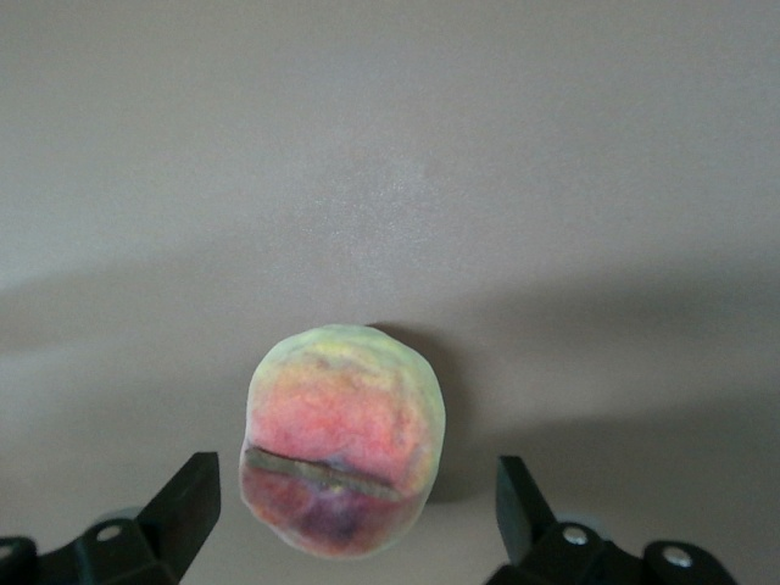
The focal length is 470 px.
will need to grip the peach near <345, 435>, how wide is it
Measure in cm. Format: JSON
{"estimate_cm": 6.3}
